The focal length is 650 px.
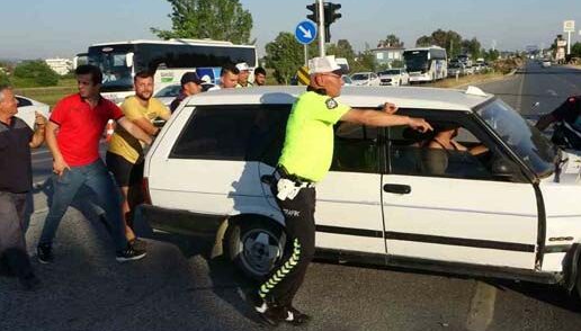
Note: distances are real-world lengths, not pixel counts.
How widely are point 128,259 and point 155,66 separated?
20230mm

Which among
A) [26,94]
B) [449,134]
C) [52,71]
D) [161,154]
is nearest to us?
[449,134]

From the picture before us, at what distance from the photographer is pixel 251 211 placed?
5026 millimetres

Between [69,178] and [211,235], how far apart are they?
1454 mm

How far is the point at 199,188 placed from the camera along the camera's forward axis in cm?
521

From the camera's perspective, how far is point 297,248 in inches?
165

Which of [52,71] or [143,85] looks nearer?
[143,85]

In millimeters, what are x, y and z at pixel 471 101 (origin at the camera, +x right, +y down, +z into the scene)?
(1327, -467, 4719)

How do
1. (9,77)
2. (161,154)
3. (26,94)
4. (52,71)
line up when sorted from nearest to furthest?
(161,154) → (26,94) → (9,77) → (52,71)

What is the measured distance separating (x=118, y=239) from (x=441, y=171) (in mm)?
3090

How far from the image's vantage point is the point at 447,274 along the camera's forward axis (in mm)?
5221

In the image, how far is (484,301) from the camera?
184 inches

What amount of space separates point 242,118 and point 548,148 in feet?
7.86

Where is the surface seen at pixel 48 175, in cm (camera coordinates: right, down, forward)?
(-404, 16, 1114)

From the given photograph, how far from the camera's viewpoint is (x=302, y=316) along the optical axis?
14.6 feet

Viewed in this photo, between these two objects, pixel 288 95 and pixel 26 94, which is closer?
pixel 288 95

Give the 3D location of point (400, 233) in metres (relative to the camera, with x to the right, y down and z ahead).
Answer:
(0.77, 0.48, 4.56)

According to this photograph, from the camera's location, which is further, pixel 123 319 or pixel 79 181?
pixel 79 181

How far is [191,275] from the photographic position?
5489 millimetres

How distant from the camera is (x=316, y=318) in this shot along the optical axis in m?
4.53

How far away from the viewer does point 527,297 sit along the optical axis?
186 inches

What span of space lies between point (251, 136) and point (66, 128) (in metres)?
1.73

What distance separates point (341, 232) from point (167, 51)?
73.4 feet
